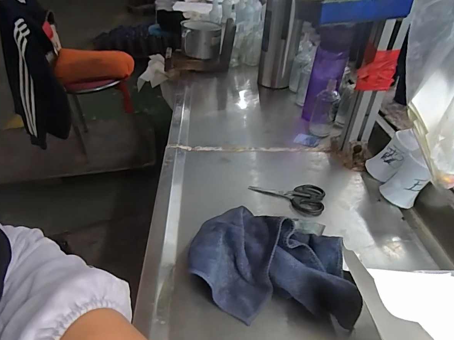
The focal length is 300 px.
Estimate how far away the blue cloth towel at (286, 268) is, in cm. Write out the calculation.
Opposite edges: (188, 251), (361, 295)
Physical size across the view ≈ 24.1 cm
Size in pixels = √((361 − 188)² + (295 − 251)²) = 179 px
Depth = focal length × physical size ÷ size in pixels = 300 × 24.1 ÷ 179 = 40.4 cm
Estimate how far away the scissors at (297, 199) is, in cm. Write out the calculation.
Opposite edges: (250, 190), (323, 190)
Physical size across the view ≈ 13.6 cm
Size in pixels = 323 − 250 = 73 px
Depth = focal length × physical size ÷ size in pixels = 300 × 13.6 ÷ 73 = 55.9 cm
